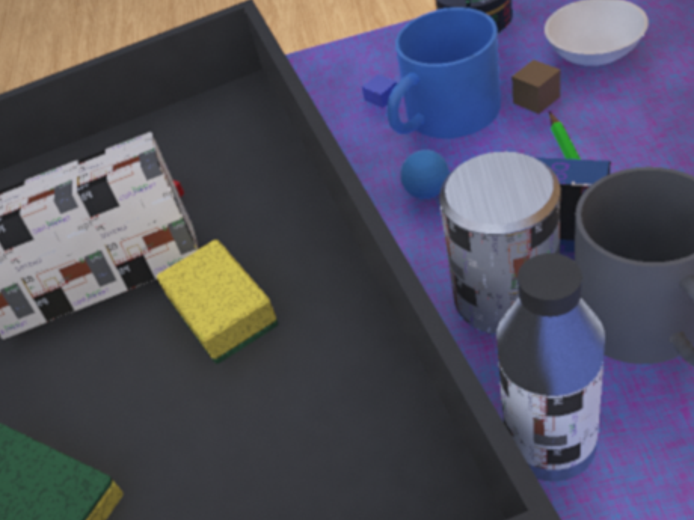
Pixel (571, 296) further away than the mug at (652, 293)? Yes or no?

No

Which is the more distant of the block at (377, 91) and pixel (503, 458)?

I'd go with the block at (377, 91).

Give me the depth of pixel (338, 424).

Roughly 546 mm from the viewpoint.

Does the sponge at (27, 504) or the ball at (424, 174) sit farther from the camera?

The more distant is the ball.

